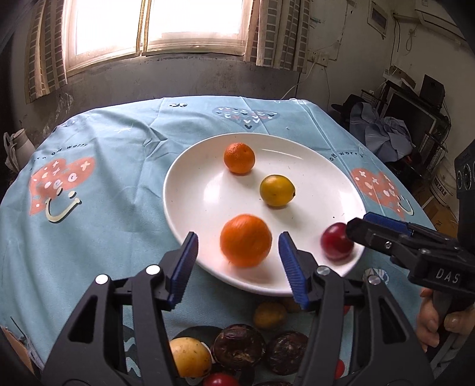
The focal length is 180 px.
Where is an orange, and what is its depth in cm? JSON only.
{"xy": [246, 237], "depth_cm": 13.8}
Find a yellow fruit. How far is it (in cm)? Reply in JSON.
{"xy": [278, 191], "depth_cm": 20.3}
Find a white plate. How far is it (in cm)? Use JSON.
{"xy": [203, 196], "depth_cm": 22.0}
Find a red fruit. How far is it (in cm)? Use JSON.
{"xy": [337, 247], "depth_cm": 15.1}
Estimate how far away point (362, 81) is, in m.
0.967
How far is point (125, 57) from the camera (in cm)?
60.6
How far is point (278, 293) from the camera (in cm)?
12.0
